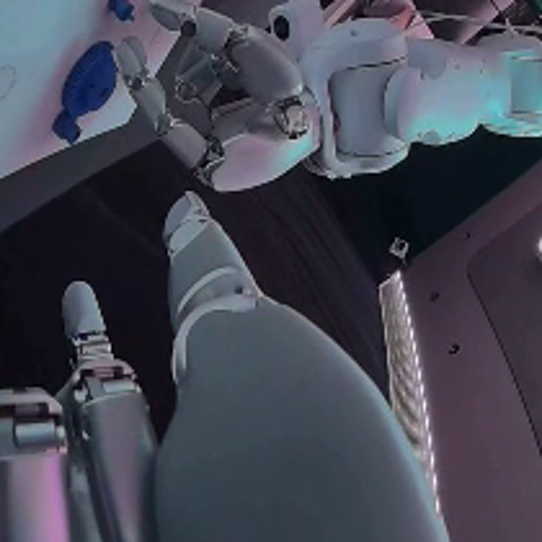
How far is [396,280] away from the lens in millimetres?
2812

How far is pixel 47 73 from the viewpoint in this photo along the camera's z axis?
21.1cm

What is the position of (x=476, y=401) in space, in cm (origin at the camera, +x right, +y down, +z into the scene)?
(100.9, 44.0, 151.7)

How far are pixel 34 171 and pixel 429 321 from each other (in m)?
2.28

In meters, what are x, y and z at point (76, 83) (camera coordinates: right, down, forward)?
(-0.147, -0.129, 0.240)

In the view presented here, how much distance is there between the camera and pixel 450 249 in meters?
2.54

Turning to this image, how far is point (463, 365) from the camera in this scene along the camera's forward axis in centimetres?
172.3

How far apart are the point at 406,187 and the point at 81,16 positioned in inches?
110.93

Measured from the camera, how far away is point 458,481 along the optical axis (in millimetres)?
1298

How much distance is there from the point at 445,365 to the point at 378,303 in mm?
927

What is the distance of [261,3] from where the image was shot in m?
0.55

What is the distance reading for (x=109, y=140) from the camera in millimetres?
432

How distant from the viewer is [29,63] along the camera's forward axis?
18.4 centimetres

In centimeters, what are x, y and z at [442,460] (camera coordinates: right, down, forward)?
(81.6, 63.5, 142.3)

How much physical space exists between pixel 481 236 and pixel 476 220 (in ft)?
0.70

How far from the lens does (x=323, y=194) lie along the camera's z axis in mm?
2823

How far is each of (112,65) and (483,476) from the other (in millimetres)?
1617
